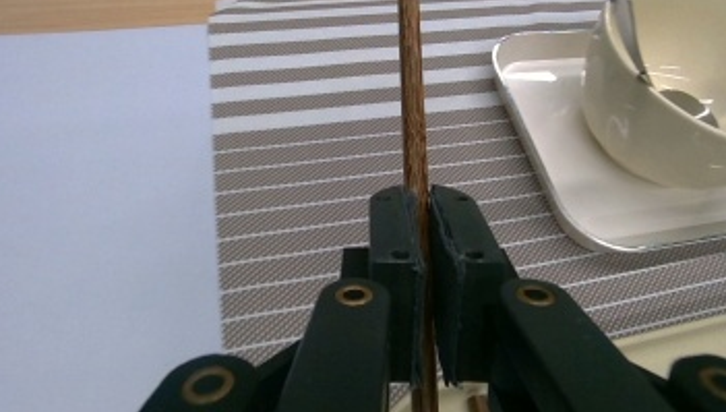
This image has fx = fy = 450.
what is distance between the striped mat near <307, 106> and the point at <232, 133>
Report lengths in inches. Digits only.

1.7

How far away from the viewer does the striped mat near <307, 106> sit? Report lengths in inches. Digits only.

10.1

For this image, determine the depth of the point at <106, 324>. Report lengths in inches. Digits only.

7.4

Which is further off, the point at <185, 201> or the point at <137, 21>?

point at <137, 21>

